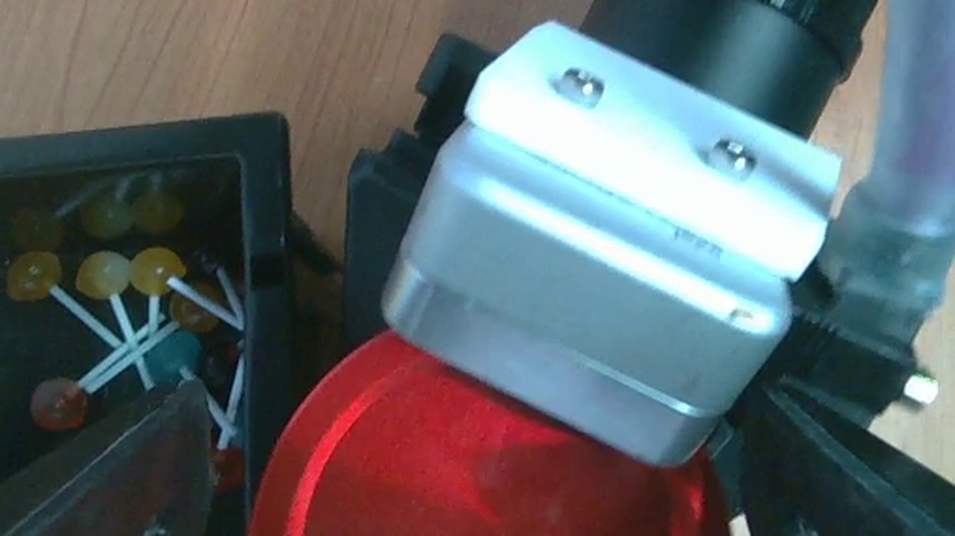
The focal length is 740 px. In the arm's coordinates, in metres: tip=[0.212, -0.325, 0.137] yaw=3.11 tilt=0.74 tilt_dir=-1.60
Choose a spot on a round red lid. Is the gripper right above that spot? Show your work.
Round red lid: pixel (418, 491)
Where the gripper would land: (477, 430)
Offset right in the image ≈ -0.008 m
Offset up in the image ≈ -0.008 m
Image right, in the arm's axes = (cos(yaw), sin(yaw)) = (cos(3.11), sin(3.11)) = (-1.000, 0.032)
Image up, in the arm's axes = (-sin(yaw), cos(yaw)) = (-0.032, -1.000)
Move = offset right × image right + offset up × image up = -0.008 × (-1.000, 0.032) + (-0.008) × (-0.032, -1.000) = (0.008, 0.008) m
Goal = tip + move = (0.212, -0.325) + (0.008, 0.008) = (0.220, -0.317) m
Distance to move = √(0.008² + 0.008²) = 0.011 m
Lined up (within 0.02 m)? 0.011 < 0.02, so yes
